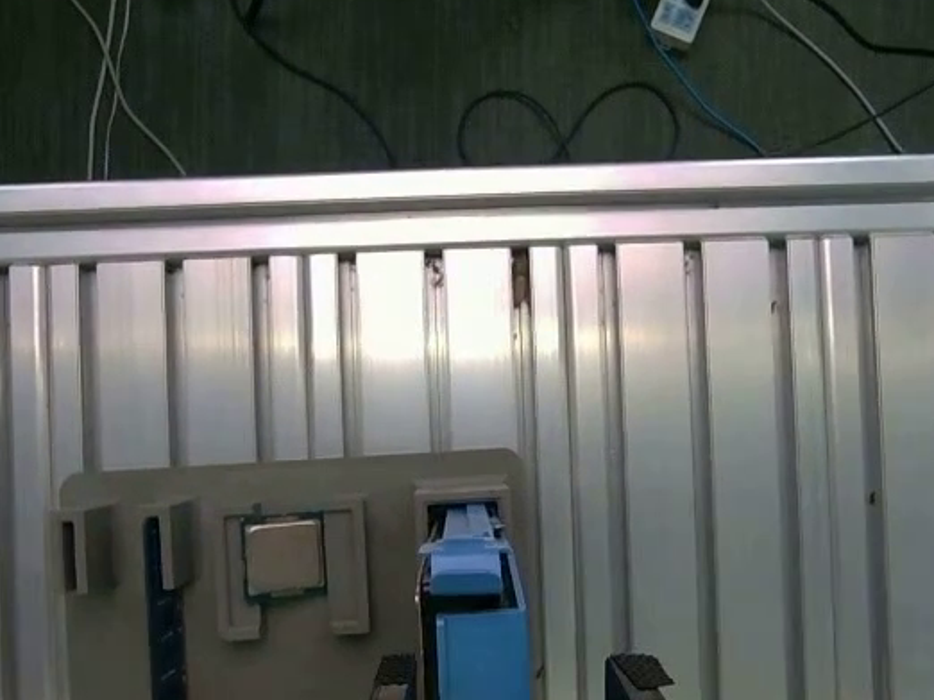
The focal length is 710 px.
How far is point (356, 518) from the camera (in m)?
0.30
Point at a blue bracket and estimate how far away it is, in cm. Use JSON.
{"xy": [475, 586], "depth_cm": 16.4}
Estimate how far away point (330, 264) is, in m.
0.33
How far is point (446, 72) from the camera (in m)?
1.18
